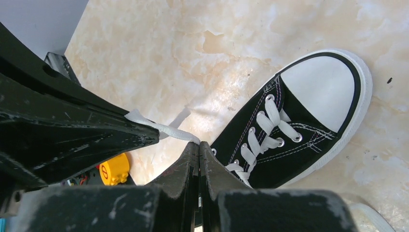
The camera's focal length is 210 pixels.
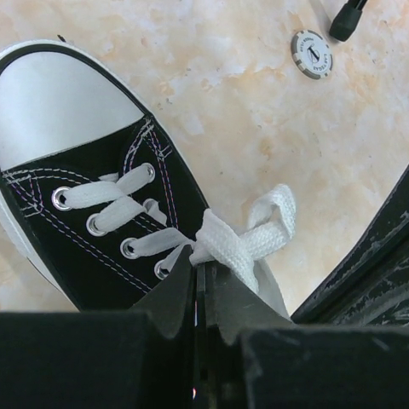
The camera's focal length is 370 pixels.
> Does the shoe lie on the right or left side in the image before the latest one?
Right
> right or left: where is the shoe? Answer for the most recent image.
Left
